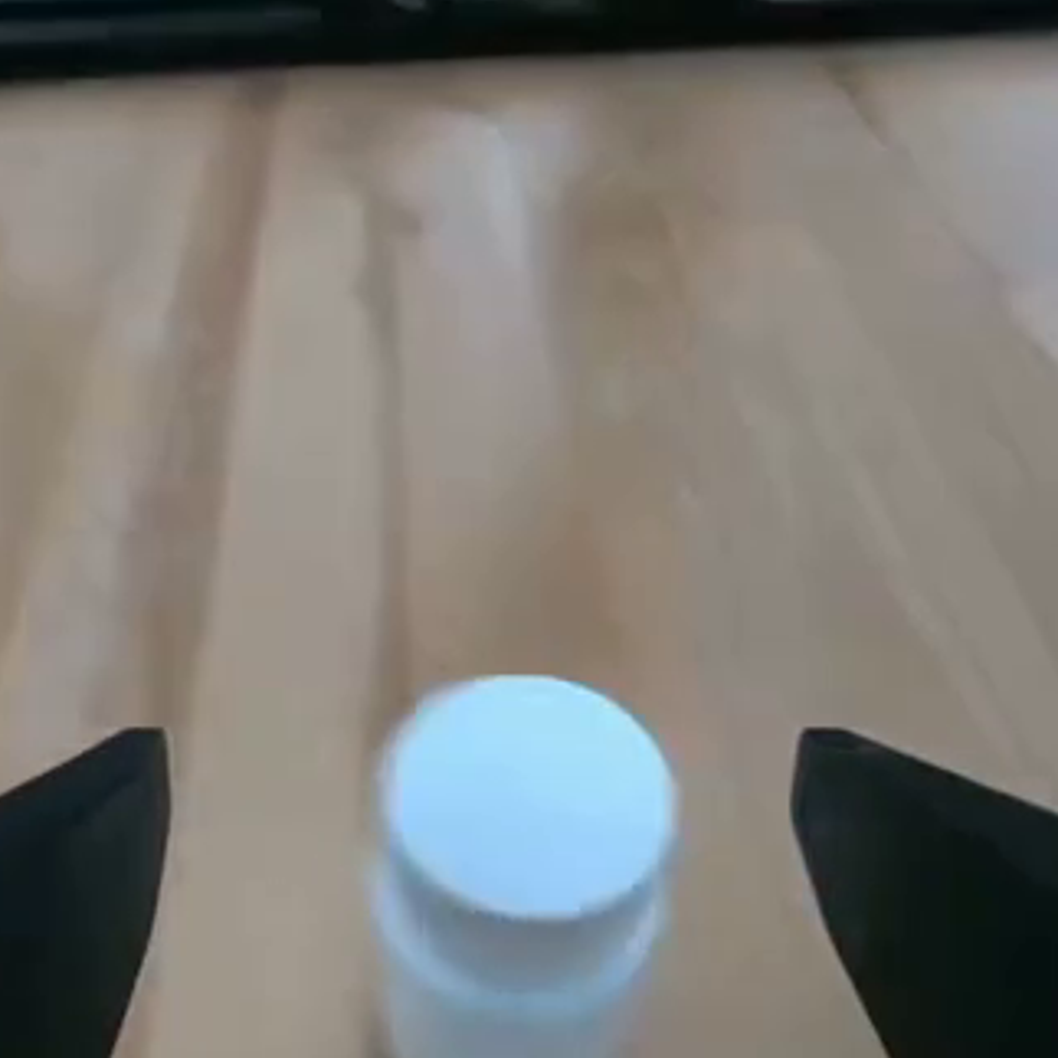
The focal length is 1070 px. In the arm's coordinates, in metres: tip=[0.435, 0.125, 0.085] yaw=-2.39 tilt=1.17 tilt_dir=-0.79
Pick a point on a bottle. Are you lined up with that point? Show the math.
Bottle: pixel (519, 892)
Going straight down, the gripper lands at: (478, 858)
Offset right in the picture ≈ 0.004 m
Offset up in the picture ≈ -0.004 m
Picture right, in the arm's axes = (cos(yaw), sin(yaw)) = (cos(-2.39), sin(-2.39)) = (-0.731, -0.683)
Picture up, in the arm's axes = (-sin(yaw), cos(yaw)) = (0.683, -0.731)
Move = offset right × picture right + offset up × picture up = 0.004 × (-0.731, -0.683) + (-0.004) × (0.683, -0.731) = (-0.006, 0.000) m
Target = tip + move = (0.435, 0.125) + (-0.006, 0.000) = (0.429, 0.125) m
Distance to move = √((-0.006)² + 0.000²) = 0.006 m
Lined up (within 0.02 m)? 0.006 < 0.02, so yes
